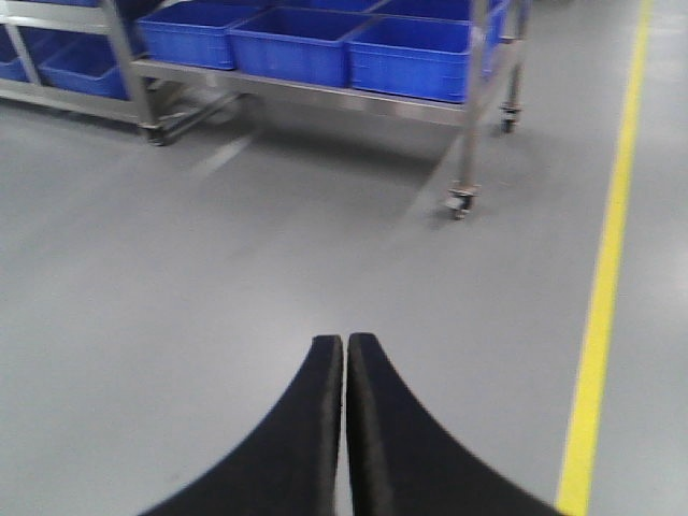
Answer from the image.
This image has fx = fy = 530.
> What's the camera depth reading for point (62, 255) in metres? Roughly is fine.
1.8 metres
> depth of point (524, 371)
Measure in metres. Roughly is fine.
1.3 metres
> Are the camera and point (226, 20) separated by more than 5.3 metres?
no
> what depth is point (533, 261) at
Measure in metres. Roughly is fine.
1.7 metres
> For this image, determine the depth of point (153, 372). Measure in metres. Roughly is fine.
1.4 metres
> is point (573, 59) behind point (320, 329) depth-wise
yes
